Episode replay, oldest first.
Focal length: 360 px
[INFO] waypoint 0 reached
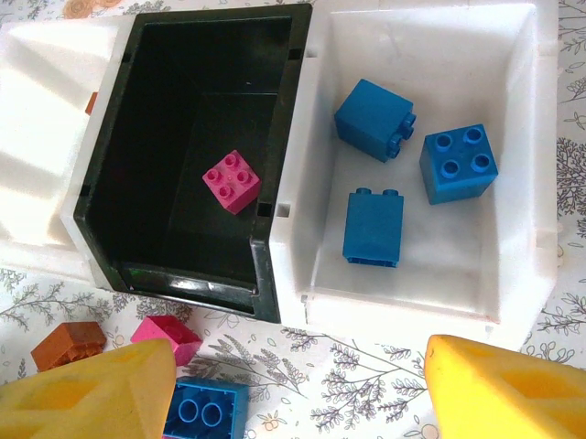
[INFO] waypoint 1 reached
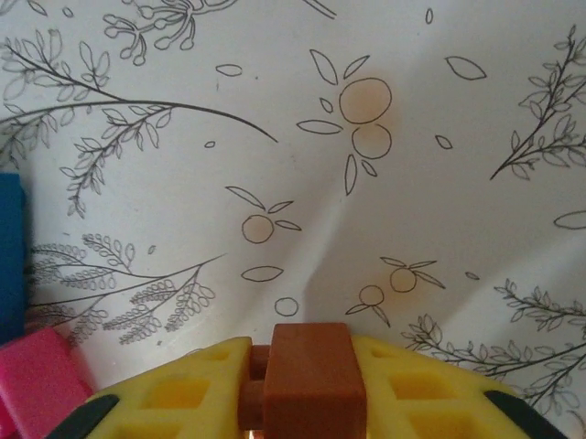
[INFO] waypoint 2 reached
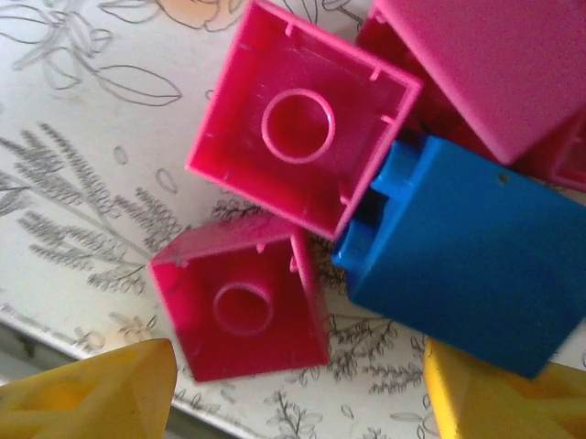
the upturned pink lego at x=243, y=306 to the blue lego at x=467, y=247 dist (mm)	47
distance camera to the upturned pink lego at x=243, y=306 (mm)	79
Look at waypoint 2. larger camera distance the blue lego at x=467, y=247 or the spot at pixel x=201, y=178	spot at pixel x=201, y=178
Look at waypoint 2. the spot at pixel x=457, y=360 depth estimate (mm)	77
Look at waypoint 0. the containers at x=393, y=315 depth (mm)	182
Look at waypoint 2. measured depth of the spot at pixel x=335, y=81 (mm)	70
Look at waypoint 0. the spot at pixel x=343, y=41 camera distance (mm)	209
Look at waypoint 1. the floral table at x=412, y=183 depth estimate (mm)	88
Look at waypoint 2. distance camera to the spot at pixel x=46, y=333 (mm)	109
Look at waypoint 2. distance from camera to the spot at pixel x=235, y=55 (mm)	61
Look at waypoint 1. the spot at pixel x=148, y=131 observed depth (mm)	96
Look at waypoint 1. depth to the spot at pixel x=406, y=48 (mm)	85
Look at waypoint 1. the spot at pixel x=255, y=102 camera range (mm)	91
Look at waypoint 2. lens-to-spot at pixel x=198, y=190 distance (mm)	91
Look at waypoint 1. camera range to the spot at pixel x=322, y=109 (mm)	89
